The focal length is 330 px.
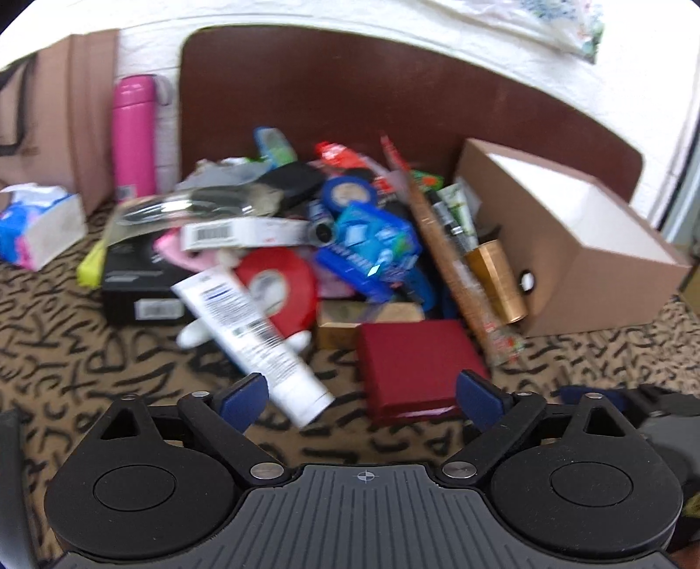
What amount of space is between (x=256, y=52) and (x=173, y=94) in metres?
0.125

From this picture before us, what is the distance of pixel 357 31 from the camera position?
1.057 feet

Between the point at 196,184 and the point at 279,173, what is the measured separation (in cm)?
8.5

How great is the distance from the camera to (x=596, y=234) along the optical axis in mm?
480

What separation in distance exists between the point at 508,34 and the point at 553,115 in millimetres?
149

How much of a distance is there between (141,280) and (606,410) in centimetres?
26.8

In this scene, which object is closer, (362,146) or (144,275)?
(144,275)

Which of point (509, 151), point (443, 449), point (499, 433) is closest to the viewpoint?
point (499, 433)

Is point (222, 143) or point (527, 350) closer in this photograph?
point (527, 350)

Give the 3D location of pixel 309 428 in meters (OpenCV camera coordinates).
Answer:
(-0.033, 0.083, 0.194)

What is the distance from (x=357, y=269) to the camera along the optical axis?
0.226 m

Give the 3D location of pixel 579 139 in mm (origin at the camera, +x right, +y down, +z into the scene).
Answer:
(373, -273, 423)

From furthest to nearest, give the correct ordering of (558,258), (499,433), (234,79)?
(234,79) > (558,258) > (499,433)

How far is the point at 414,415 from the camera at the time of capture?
0.664 ft

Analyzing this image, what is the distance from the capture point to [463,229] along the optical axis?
13.18 inches

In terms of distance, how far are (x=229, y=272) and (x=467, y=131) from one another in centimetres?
38.0

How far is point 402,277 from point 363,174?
14.4 cm

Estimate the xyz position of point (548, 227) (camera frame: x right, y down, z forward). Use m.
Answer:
(0.172, -0.065, 0.263)

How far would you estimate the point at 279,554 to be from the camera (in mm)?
38

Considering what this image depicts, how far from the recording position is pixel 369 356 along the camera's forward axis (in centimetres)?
21.3

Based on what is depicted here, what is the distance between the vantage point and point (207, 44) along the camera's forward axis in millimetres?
286

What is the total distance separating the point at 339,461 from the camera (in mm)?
181

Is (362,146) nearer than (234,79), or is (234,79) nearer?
(234,79)
